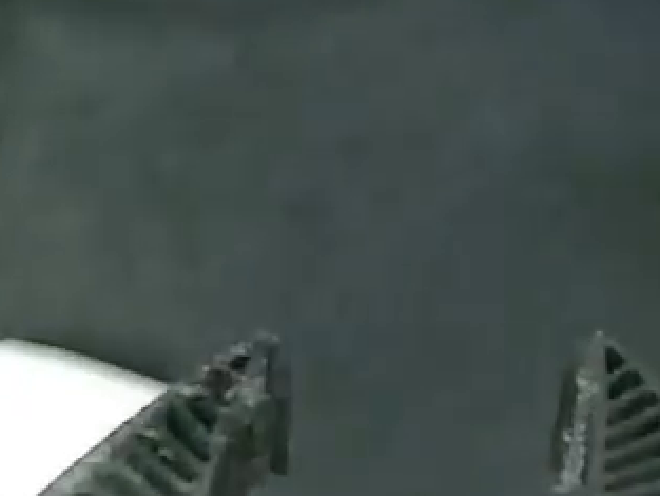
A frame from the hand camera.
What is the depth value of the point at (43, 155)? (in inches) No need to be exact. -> Estimated at 9 in.
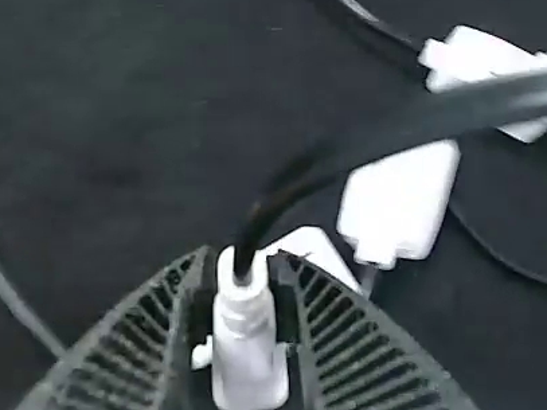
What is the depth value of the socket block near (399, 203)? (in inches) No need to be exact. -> Estimated at 8 in.
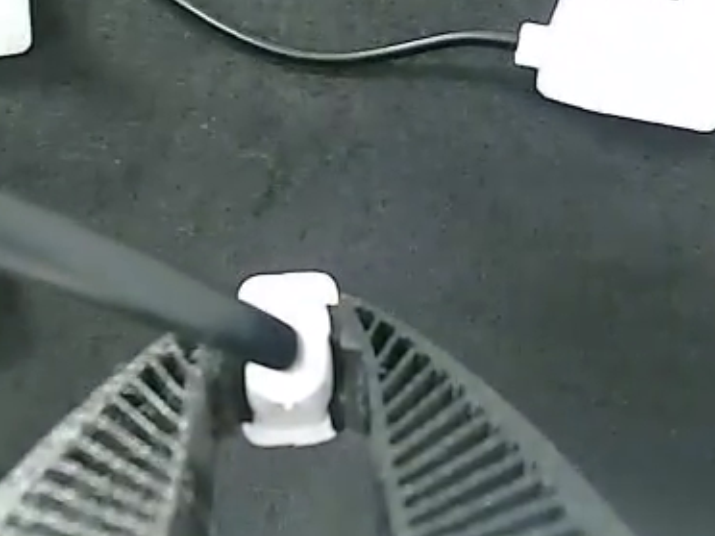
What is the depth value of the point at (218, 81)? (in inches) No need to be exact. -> Estimated at 9 in.
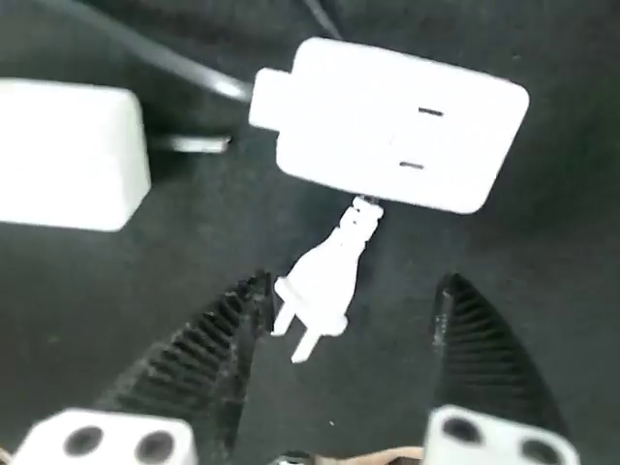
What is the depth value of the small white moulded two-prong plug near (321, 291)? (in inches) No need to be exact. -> Estimated at 5 in.
